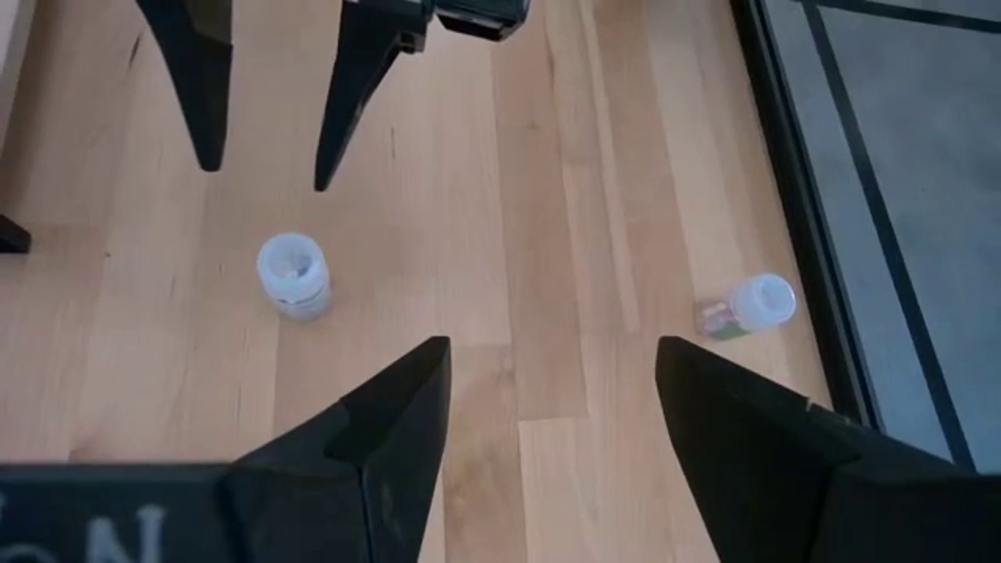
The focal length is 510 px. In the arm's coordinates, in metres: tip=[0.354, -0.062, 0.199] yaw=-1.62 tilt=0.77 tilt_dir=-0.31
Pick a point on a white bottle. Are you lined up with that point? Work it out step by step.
White bottle: pixel (293, 271)
Spot straight below the gripper: (434, 437)
Error right in the image ~ -0.082 m
Error up in the image ~ 0.073 m
Image right, in the arm's axes = (cos(yaw), sin(yaw)) = (cos(-1.62), sin(-1.62)) = (-0.049, -0.999)
Image up, in the arm's axes = (-sin(yaw), cos(yaw)) = (0.999, -0.049)
Move = error right * image right + error up * image up = -0.082 * (-0.049, -0.999) + 0.073 * (0.999, -0.049) = (0.077, 0.078) m
Target = tip + move = (0.354, -0.062) + (0.077, 0.078) = (0.431, 0.016) m
Length of the move = sqrt(0.077**2 + 0.078**2) = 0.110 m
Lined up (within 0.02 m)? 0.110 >= 0.02, so no
